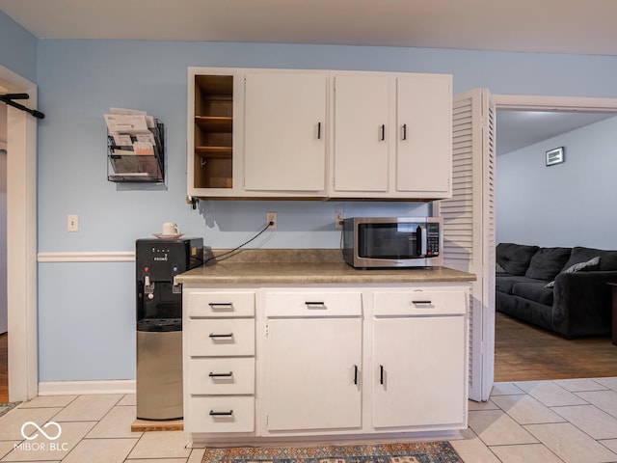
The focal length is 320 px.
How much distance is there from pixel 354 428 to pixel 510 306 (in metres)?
3.21

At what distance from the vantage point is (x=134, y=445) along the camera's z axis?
169 cm

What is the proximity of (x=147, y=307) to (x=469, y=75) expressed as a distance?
2.63 metres

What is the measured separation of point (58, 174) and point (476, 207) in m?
2.79

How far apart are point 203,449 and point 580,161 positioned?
5.25 meters

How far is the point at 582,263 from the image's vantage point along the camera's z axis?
3418mm

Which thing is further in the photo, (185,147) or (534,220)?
(534,220)

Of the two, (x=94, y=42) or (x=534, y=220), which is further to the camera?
(x=534, y=220)

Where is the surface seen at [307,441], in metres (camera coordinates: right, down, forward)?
(-0.01, 1.11, 1.70)

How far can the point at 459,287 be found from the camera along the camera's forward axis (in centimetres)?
167

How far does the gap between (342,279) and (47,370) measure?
2141mm

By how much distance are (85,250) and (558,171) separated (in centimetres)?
569

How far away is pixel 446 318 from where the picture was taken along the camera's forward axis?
167 centimetres

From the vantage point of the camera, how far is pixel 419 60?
2.29 metres

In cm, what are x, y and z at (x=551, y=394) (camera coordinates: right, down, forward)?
(166, 111, 220)

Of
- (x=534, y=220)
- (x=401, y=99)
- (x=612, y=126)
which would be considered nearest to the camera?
(x=401, y=99)

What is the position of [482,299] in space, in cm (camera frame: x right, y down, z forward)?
(113, 44, 208)

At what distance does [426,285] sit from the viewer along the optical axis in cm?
168

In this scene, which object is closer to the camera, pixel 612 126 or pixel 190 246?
pixel 190 246

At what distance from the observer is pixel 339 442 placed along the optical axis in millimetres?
1717

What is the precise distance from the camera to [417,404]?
5.44 ft

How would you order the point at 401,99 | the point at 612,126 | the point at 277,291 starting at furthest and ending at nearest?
the point at 612,126 → the point at 401,99 → the point at 277,291

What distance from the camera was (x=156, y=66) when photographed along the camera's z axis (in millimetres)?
2211
